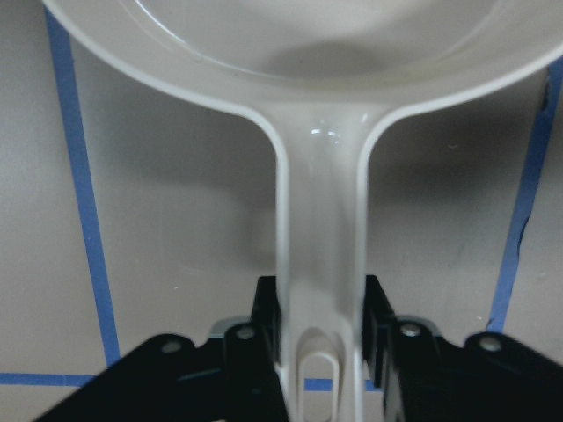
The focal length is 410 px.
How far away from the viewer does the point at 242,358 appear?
0.321 ft

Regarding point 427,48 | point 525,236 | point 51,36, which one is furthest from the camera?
point 525,236

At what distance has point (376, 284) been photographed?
0.144 meters

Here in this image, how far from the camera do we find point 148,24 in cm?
17.1

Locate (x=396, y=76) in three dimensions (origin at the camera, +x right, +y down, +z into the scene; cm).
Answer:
(4.8, -5.8, 17.5)

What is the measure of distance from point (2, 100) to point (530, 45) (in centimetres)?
23.9

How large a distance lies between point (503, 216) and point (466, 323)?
6.6cm

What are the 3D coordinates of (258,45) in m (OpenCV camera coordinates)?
(-0.012, -0.072, 0.176)

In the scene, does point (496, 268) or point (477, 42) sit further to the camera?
point (496, 268)

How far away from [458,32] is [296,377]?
157 millimetres

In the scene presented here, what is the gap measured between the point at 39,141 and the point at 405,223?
197 mm

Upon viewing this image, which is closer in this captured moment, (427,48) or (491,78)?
(491,78)

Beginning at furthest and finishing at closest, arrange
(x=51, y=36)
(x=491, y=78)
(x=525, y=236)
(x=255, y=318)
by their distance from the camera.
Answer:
(x=525, y=236)
(x=51, y=36)
(x=491, y=78)
(x=255, y=318)

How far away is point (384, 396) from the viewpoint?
0.112m

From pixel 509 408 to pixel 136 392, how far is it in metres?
0.080

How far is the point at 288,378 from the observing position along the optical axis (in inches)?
6.14

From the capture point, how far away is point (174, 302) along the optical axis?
235 mm

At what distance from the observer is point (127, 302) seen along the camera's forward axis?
235mm

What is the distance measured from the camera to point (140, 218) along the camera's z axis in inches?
8.70

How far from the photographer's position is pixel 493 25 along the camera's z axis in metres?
0.166

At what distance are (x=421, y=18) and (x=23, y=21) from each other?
7.26 inches

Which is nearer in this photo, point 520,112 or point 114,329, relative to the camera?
point 520,112

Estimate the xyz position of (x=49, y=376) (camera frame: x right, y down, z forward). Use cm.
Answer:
(-14.6, 10.3, 25.0)
